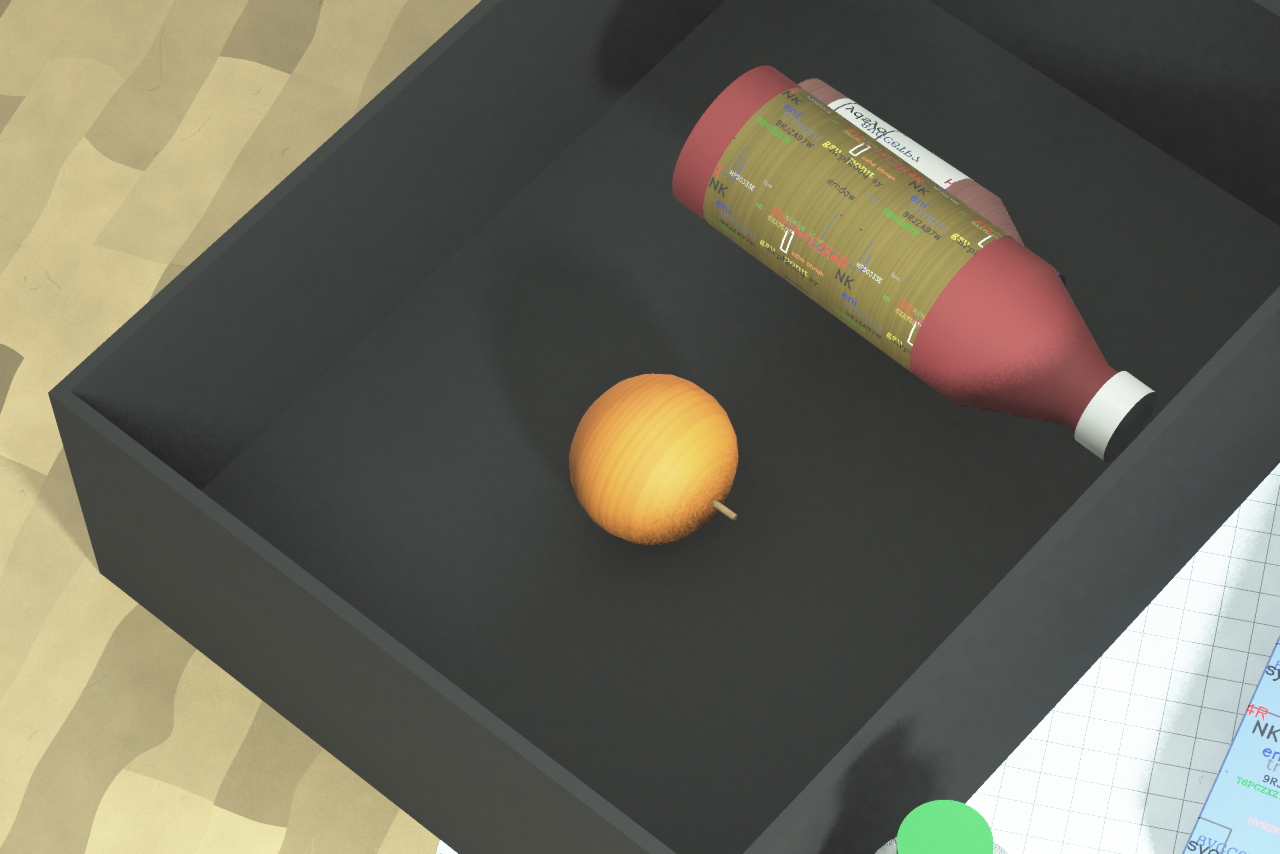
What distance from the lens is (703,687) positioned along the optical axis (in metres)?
1.503

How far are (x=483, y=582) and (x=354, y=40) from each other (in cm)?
25.8

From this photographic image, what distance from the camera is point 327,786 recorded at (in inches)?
58.70

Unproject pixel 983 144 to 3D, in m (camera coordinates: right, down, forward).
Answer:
(0.132, -0.108, 1.627)

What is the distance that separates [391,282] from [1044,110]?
0.864 feet

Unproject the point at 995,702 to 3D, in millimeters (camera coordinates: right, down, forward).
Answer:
(121, 94, 1438)

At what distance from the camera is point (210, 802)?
1.490 m

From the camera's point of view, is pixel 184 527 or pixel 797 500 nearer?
pixel 184 527

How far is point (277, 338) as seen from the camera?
153.6 centimetres

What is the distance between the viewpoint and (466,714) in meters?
1.368

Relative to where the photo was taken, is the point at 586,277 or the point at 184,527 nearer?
the point at 184,527

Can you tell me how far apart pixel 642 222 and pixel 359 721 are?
10.27 inches

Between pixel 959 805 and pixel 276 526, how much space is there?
334mm

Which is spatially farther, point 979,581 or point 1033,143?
point 1033,143

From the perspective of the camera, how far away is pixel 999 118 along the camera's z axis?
5.358 feet

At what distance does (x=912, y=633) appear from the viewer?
4.958ft

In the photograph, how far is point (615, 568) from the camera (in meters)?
1.531

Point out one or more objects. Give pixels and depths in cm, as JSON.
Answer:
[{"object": "bottle", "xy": [902, 261], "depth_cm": 148.6}]
